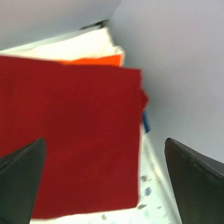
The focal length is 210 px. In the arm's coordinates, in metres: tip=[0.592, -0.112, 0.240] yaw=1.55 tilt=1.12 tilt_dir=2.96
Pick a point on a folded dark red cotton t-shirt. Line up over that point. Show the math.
Folded dark red cotton t-shirt: at (68, 142)
Going straight down, the gripper lands at: (71, 153)
Error right in the image ≈ -0.003 m
Error up in the image ≈ 0.015 m
Image right, in the arm's axes = (cos(yaw), sin(yaw)) = (cos(1.55), sin(1.55)) = (0.021, 1.000)
Image up, in the arm's axes = (-sin(yaw), cos(yaw)) = (-1.000, 0.021)
Move = error right * image right + error up * image up = -0.003 * (0.021, 1.000) + 0.015 * (-1.000, 0.021) = (-0.015, -0.003) m
New position = tip + move = (0.592, -0.112) + (-0.015, -0.003) = (0.577, -0.115) m
Length of the move = sqrt((-0.015)^2 + (-0.003)^2) = 0.015 m
Already lined up (within 0.02 m)? 0.015 < 0.02, so yes
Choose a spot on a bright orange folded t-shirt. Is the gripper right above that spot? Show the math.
Bright orange folded t-shirt: at (92, 59)
Going straight down, the gripper lands at: (71, 153)
Error right in the image ≈ 0.025 m
Error up in the image ≈ 0.142 m
Image right, in the arm's axes = (cos(yaw), sin(yaw)) = (cos(1.55), sin(1.55)) = (0.021, 1.000)
Image up, in the arm's axes = (-sin(yaw), cos(yaw)) = (-1.000, 0.021)
Move = error right * image right + error up * image up = 0.025 * (0.021, 1.000) + 0.142 * (-1.000, 0.021) = (-0.141, 0.028) m
New position = tip + move = (0.592, -0.112) + (-0.141, 0.028) = (0.451, -0.084) m
Length of the move = sqrt((-0.141)^2 + 0.028^2) = 0.144 m
Lined up (within 0.02 m)? 0.144 >= 0.02, so no
